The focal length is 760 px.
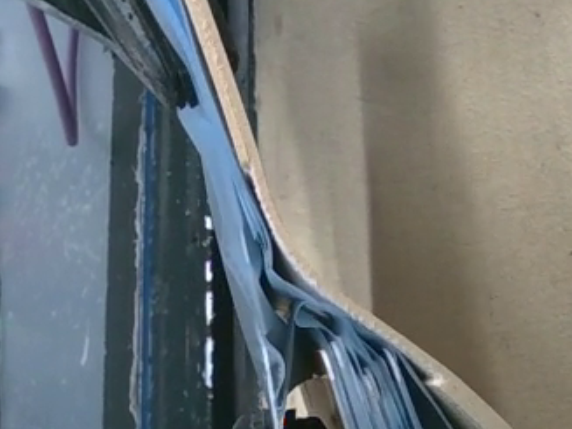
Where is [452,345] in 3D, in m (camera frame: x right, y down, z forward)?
(0.042, 0.033, 0.188)

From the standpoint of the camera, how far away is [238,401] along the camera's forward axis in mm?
284

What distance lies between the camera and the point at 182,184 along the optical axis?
33.6cm

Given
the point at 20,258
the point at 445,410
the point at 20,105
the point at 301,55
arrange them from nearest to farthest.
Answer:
the point at 445,410 < the point at 301,55 < the point at 20,258 < the point at 20,105

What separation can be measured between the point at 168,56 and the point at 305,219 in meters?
0.092

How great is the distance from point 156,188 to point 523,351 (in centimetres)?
22.8

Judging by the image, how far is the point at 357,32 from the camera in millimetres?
242

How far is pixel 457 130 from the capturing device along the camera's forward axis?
19.7cm

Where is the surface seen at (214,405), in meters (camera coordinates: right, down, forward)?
(-0.028, 0.074, 0.289)

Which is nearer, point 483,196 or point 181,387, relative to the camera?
point 483,196

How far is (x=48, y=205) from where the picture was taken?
20.56 inches

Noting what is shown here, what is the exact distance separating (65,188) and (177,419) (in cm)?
22.3

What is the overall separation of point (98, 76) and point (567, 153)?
0.340 metres

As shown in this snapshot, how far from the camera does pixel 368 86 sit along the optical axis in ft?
0.763

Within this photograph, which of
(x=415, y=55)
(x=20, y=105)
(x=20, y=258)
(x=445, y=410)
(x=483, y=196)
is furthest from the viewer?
(x=20, y=105)

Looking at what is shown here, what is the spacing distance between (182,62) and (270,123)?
11.0cm

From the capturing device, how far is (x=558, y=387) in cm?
15.8

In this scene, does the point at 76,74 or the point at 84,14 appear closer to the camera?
the point at 84,14

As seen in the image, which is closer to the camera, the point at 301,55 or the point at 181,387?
the point at 301,55

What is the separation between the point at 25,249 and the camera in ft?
1.847

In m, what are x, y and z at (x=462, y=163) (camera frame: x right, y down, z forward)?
(0.045, -0.013, 0.193)

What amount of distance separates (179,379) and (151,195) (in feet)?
0.307

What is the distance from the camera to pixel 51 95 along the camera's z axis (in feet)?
1.807
